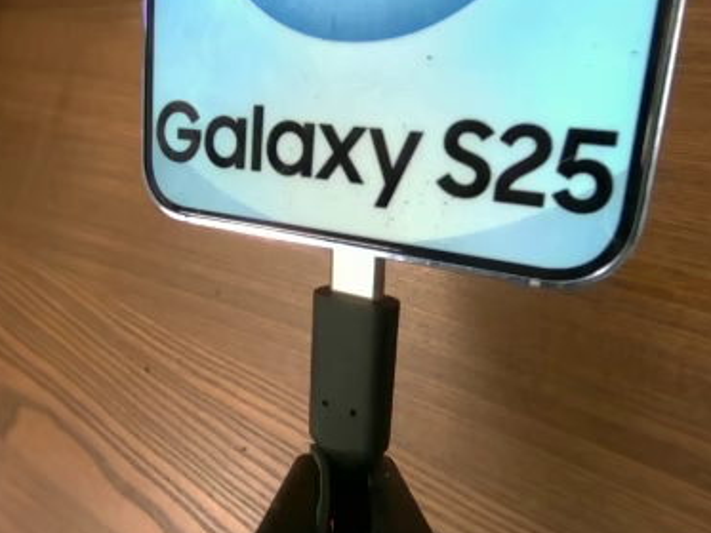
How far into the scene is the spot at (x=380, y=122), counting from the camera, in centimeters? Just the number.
7.9
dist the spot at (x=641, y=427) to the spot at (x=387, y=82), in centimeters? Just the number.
26.2
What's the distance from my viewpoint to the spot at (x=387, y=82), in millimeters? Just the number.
77
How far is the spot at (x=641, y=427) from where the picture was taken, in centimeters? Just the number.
28.5
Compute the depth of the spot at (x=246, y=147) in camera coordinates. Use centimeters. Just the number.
8.5
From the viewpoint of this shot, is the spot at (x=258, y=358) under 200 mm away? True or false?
False
